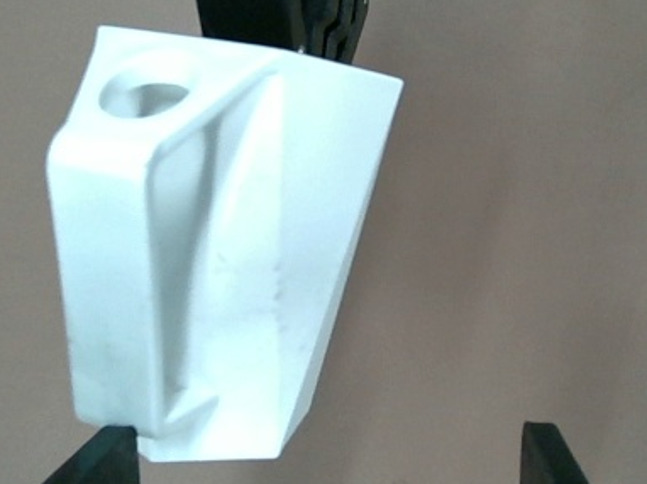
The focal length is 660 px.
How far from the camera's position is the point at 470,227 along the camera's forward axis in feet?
1.919

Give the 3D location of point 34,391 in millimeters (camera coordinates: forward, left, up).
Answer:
(557, 235, -122)

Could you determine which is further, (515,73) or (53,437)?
(515,73)

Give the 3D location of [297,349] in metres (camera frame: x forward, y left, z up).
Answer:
(0.200, 0.008, -0.032)

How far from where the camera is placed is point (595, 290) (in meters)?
0.590

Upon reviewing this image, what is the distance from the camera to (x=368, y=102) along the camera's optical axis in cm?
20.2

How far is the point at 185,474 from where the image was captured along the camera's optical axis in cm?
56.2

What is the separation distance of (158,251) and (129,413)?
0.051m

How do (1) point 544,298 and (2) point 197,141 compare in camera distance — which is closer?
(2) point 197,141

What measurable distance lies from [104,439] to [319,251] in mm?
80

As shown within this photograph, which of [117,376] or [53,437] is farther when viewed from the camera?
[53,437]

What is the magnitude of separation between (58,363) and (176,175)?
45.2 centimetres

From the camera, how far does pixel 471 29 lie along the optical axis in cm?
59.3

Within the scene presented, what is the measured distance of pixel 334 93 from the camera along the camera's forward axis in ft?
0.632

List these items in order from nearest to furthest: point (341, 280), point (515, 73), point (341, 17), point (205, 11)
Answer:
1. point (341, 280)
2. point (205, 11)
3. point (341, 17)
4. point (515, 73)

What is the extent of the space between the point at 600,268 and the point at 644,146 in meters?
0.125

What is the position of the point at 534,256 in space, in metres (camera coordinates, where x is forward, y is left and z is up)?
(0.588, -0.192, -0.013)

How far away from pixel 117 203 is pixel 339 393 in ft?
1.461

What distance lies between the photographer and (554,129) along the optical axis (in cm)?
59.4

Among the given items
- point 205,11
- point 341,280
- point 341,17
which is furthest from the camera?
point 341,17

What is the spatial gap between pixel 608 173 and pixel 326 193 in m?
0.483

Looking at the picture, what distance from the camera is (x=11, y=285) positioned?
559mm

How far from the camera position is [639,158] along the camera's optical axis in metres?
0.598
